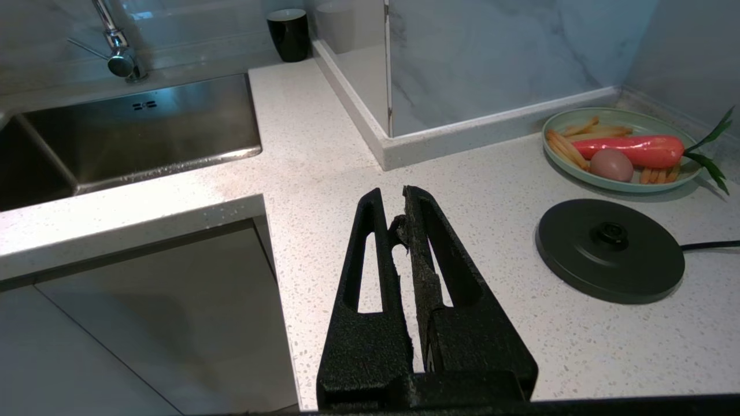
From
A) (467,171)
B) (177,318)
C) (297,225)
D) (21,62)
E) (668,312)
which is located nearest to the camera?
(668,312)

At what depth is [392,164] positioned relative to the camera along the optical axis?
0.536m

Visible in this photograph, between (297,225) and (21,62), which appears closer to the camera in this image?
(297,225)

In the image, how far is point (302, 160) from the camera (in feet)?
1.889

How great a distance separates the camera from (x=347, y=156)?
22.61 inches

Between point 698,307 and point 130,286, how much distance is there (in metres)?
0.722

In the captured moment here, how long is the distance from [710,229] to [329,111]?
573 millimetres

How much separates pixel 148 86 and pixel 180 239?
1.628 feet

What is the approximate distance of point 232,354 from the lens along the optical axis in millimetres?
771

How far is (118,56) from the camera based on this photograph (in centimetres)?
78.1

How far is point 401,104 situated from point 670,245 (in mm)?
345

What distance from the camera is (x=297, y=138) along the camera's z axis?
2.056ft

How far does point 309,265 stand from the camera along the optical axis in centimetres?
42.0

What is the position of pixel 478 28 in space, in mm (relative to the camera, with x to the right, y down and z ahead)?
(131, -227, 458)

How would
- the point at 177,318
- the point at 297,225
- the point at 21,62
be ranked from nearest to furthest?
the point at 297,225
the point at 177,318
the point at 21,62

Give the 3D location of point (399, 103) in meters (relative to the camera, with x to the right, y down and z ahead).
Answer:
(0.037, -0.143, 0.494)

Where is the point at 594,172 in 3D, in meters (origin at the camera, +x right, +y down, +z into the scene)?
(0.286, -0.050, 0.476)

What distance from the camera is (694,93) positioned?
50.4 cm

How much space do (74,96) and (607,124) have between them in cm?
106.4

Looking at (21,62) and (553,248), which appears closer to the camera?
(553,248)

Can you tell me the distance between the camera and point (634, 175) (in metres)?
0.484

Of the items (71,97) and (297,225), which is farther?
(71,97)

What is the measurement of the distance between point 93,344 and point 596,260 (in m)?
0.777
